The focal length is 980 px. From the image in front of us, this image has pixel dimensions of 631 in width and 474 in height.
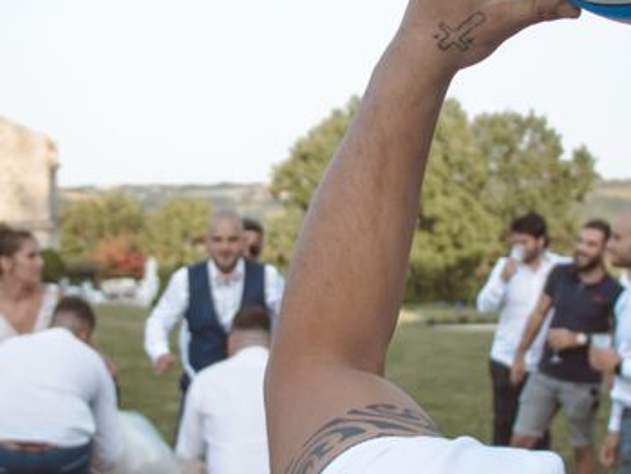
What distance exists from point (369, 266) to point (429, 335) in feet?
71.3

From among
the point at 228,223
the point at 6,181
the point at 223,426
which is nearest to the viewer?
the point at 223,426

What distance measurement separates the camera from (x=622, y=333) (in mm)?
5803

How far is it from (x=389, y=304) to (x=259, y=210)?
75.2 metres

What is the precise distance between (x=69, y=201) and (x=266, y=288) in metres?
65.1

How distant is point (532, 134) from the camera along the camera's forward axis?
57.6 meters

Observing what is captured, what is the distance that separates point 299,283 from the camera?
102 centimetres

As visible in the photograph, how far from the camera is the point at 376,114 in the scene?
106 centimetres

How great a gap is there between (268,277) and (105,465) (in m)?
1.91

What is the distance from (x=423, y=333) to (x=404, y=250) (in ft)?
73.2

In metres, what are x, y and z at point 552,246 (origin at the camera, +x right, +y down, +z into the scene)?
(13.30, 0.55, 55.06)

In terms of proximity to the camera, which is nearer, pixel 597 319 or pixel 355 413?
pixel 355 413

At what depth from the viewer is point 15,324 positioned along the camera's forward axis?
6.49 m

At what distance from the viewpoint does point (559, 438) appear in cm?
1063

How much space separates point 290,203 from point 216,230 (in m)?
46.1

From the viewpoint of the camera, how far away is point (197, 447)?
19.6 feet

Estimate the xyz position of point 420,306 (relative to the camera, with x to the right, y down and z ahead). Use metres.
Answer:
(4.65, 3.08, 43.57)

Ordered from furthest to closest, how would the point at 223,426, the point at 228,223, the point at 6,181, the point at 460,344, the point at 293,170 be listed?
the point at 293,170 > the point at 6,181 > the point at 460,344 > the point at 228,223 > the point at 223,426

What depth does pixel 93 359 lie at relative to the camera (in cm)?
555

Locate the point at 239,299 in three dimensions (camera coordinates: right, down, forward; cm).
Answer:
(-54, 45, 703)

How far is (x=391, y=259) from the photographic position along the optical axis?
1.03m

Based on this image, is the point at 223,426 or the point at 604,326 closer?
the point at 223,426

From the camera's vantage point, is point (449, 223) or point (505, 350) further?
point (449, 223)
